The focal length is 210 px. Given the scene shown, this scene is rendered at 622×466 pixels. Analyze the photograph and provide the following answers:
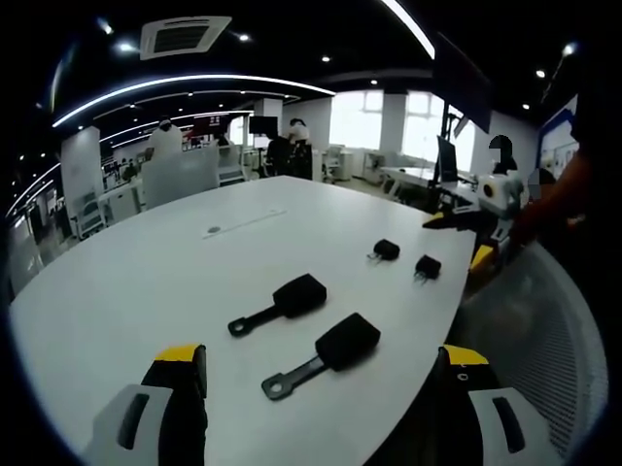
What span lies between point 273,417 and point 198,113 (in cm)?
771.3

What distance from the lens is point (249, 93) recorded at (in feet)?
15.98

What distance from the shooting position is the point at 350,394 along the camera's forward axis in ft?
0.62

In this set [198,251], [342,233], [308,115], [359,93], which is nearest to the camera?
[198,251]

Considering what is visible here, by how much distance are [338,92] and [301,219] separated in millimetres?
6058

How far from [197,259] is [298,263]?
9.21 inches

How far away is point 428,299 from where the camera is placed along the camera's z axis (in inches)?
12.91

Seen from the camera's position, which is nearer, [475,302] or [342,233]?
[475,302]

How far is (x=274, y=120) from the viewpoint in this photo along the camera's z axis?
3.41 metres

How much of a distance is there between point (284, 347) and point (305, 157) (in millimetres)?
3381

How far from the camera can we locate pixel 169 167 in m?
0.83

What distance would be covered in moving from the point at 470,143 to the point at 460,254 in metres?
4.22

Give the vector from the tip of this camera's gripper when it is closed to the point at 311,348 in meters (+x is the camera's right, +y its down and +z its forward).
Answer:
(-0.016, 0.071, 0.131)

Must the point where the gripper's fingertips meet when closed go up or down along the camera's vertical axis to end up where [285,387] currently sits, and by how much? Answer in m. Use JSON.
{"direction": "down", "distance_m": 0.097}

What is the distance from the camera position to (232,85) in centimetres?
395.1

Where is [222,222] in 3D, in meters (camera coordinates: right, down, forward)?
(-0.310, -0.081, 0.587)

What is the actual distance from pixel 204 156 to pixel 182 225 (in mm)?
625

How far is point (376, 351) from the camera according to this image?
9.52 inches

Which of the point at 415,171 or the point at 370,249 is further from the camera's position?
the point at 415,171

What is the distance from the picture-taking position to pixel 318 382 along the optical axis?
20.2 cm

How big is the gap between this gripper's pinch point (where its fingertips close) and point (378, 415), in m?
0.14

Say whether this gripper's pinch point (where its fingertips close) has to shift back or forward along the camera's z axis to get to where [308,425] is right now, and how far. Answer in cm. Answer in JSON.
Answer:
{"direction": "forward", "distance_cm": 3.9}

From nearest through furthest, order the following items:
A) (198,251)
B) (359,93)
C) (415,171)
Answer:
(198,251), (415,171), (359,93)

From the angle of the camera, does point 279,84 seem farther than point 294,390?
Yes

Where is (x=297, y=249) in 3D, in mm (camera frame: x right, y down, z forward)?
(-53, 3, 462)

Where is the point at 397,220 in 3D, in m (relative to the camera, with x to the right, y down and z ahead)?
(0.258, -0.094, 0.656)

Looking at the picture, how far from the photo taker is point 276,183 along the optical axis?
1.10 meters
